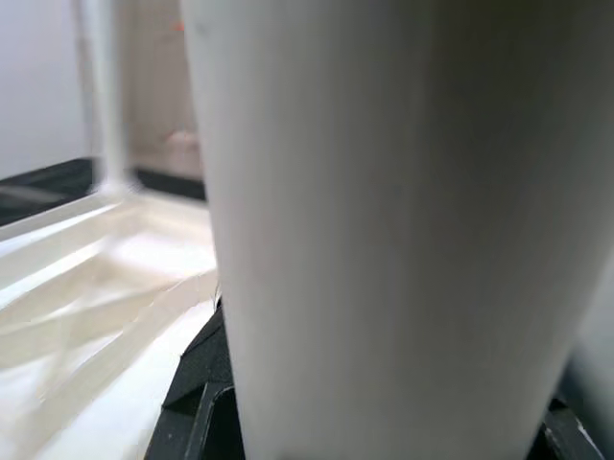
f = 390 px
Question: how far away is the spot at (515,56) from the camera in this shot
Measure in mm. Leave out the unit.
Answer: 44

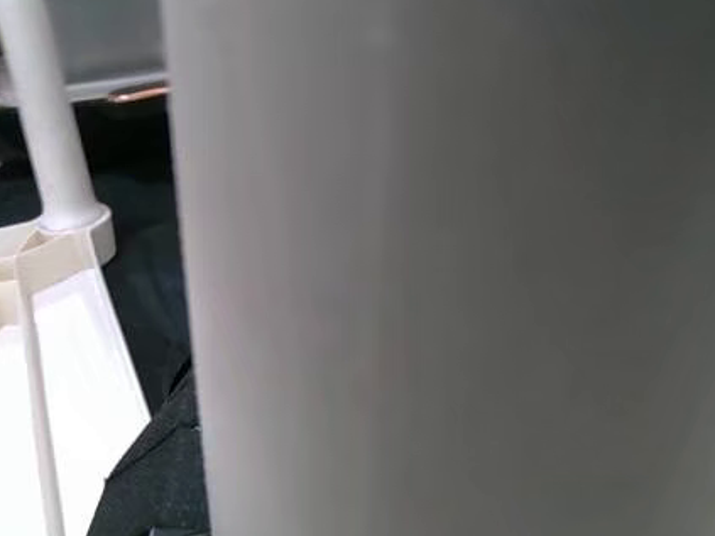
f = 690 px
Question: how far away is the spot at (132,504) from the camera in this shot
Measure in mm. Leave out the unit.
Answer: 66

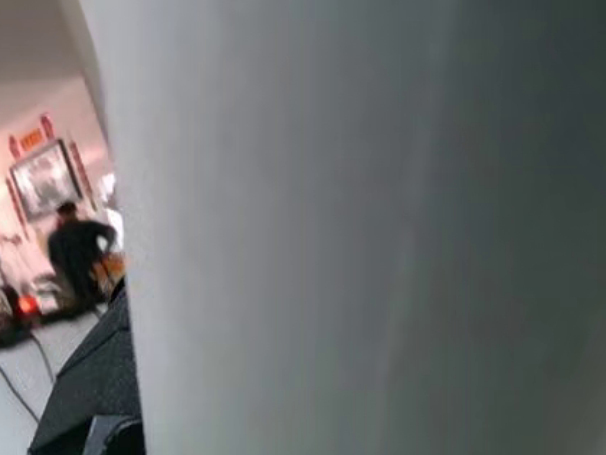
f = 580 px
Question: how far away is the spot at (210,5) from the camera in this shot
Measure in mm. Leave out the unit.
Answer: 45

